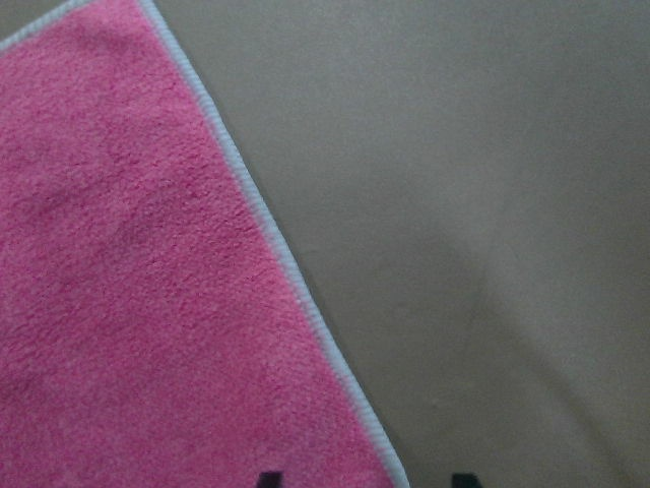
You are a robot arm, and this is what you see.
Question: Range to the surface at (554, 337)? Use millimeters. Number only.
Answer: 172

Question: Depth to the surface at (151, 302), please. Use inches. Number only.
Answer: 7.2

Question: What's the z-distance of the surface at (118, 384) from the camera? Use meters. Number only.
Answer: 0.180

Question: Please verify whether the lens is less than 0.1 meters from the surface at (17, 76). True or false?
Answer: false

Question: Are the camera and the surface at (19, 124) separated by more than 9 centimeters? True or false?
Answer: true

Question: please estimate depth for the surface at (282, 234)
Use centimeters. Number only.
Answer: 18.3

